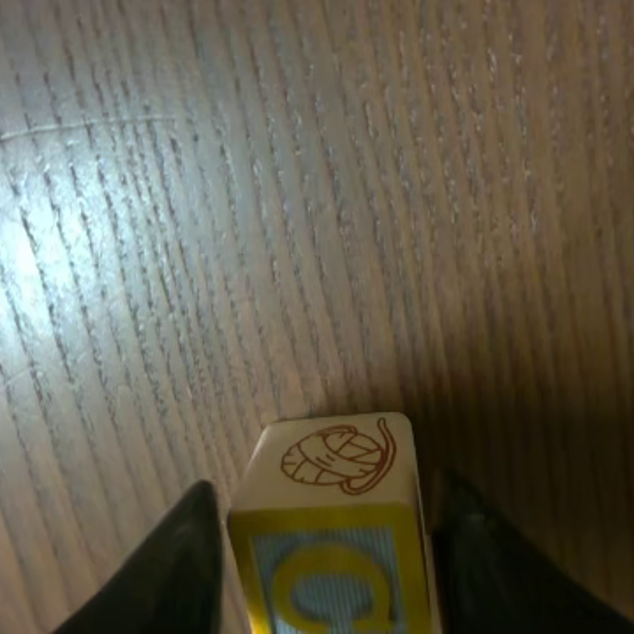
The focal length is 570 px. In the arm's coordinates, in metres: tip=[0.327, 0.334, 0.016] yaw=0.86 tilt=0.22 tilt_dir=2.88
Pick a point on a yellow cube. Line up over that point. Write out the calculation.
Yellow cube: pixel (324, 513)
Where the gripper would land: (308, 523)
Error right in the picture ≈ 0.003 m
Error up in the picture ≈ 0.008 m
Picture right, in the arm's axes = (cos(yaw), sin(yaw)) = (cos(0.86), sin(0.86)) = (0.652, 0.758)
Picture up, in the arm's axes = (-sin(yaw), cos(yaw)) = (-0.758, 0.652)
Move = error right × picture right + error up × picture up = 0.003 × (0.652, 0.758) + 0.008 × (-0.758, 0.652) = (-0.004, 0.007) m
Target = tip + move = (0.327, 0.334) + (-0.004, 0.007) = (0.323, 0.341) m
Distance to move = √((-0.004)² + 0.007²) = 0.008 m
Lined up already (within 0.02 m)? 0.008 < 0.02, so yes
